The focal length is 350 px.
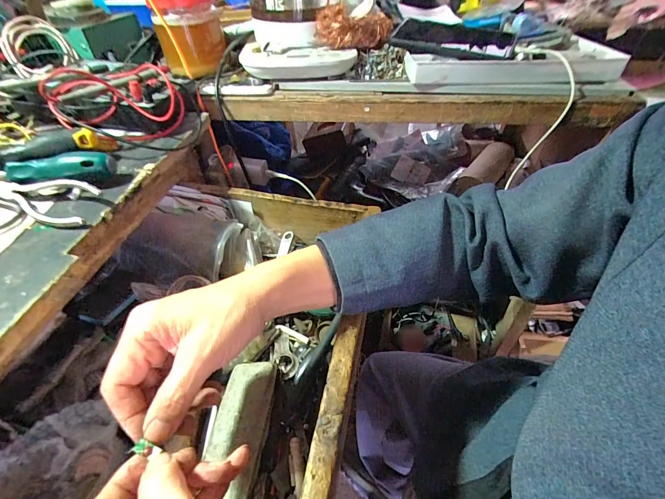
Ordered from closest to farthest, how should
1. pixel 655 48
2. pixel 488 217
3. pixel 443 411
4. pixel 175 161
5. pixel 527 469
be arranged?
1. pixel 527 469
2. pixel 488 217
3. pixel 175 161
4. pixel 443 411
5. pixel 655 48

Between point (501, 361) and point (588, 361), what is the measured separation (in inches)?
12.30

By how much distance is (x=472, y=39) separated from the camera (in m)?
0.503

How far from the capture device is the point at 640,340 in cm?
17.8

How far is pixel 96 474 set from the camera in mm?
298

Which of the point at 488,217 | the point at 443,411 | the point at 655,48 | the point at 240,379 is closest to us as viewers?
the point at 488,217

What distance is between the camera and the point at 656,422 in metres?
0.168

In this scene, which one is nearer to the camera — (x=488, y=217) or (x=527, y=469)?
(x=527, y=469)

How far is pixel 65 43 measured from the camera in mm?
509

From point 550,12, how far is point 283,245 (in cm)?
240.1

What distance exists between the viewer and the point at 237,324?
0.252 meters

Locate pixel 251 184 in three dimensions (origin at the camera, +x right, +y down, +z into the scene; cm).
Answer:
(-14.0, -11.3, 60.1)

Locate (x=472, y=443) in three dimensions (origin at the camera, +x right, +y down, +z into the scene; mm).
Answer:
(165, 228, 410)

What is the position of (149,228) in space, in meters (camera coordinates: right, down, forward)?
(-0.238, -0.027, 0.453)

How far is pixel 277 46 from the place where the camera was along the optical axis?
19.23 inches

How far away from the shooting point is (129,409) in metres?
0.230

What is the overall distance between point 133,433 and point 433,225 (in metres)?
0.284

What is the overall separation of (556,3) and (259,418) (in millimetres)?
2735

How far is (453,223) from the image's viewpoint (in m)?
0.340

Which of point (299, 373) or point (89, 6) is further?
point (89, 6)

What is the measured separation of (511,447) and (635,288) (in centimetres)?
24.4

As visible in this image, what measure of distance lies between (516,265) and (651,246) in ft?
0.397

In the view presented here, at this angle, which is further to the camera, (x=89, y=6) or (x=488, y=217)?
(x=89, y=6)
